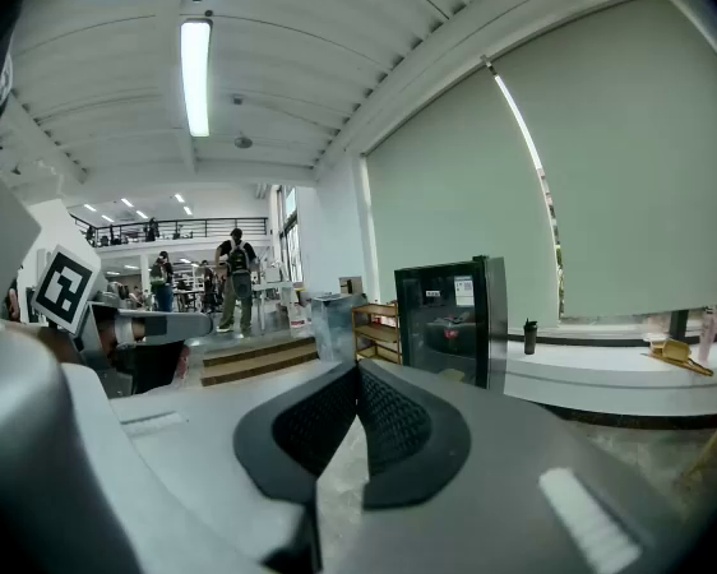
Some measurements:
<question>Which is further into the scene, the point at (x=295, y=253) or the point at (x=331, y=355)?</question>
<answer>The point at (x=295, y=253)</answer>
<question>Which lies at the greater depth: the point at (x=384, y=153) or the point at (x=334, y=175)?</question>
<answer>The point at (x=334, y=175)</answer>
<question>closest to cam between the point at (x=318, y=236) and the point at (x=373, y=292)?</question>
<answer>The point at (x=373, y=292)</answer>
